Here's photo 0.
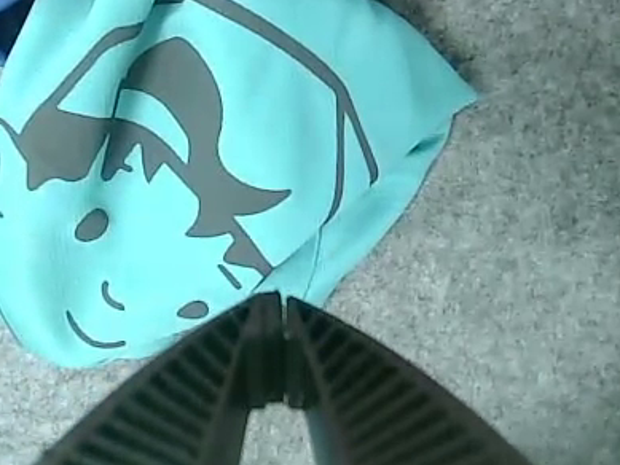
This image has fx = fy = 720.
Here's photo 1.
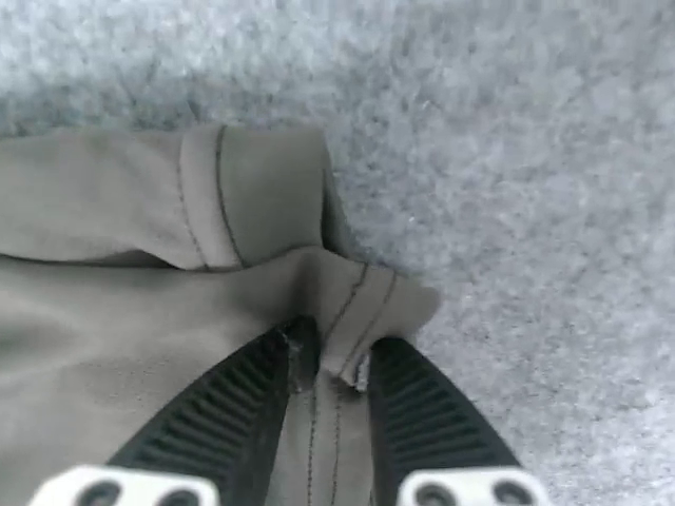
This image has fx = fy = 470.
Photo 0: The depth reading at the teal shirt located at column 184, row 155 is 20.5 cm.
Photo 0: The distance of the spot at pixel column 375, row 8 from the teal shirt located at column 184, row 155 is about 6.9 cm.
